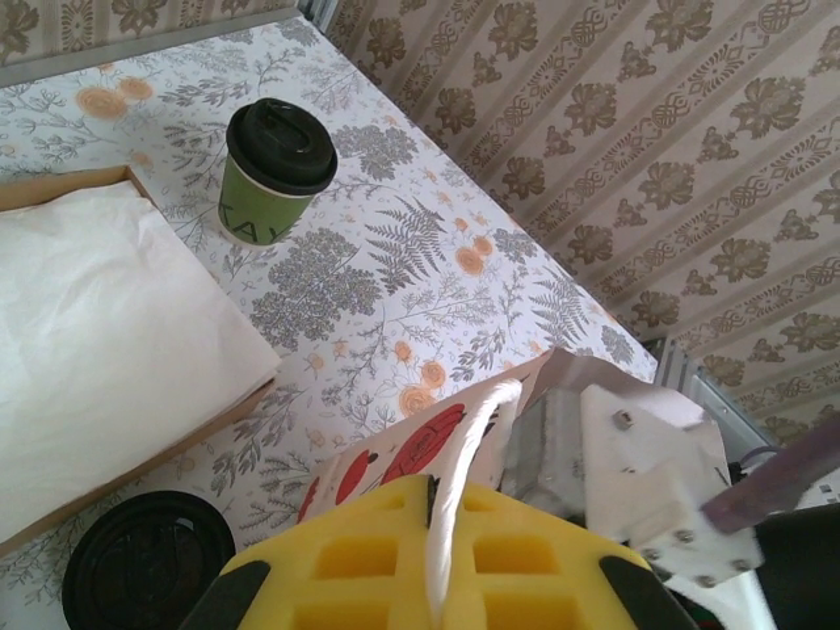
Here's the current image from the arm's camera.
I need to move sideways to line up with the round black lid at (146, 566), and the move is 6.7 inches left.
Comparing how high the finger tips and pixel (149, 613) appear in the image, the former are higher.
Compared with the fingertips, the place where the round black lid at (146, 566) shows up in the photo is lower.
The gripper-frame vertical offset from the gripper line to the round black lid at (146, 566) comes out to 7.7 inches down.
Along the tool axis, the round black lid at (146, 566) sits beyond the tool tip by 5.4 inches.
